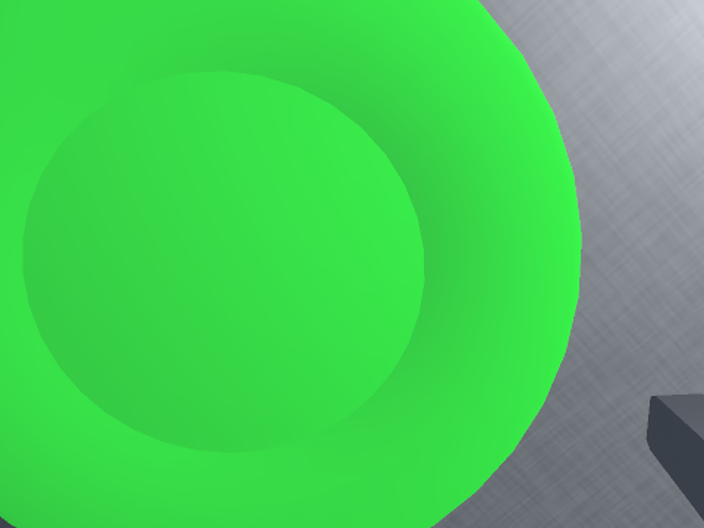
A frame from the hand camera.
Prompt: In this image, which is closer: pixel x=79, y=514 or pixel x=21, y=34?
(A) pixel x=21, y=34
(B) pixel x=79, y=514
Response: (A) pixel x=21, y=34

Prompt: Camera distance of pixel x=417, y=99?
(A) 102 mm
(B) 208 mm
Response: (B) 208 mm

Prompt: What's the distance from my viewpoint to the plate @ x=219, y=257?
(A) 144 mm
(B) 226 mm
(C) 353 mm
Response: (B) 226 mm

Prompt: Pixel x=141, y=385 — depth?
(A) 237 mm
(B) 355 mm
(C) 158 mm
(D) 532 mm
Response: (A) 237 mm

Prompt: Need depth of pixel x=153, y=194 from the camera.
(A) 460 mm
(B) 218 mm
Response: (B) 218 mm

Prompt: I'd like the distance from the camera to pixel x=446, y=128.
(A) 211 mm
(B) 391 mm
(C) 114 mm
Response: (A) 211 mm

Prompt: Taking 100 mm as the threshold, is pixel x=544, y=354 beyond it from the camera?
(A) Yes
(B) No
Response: (A) Yes

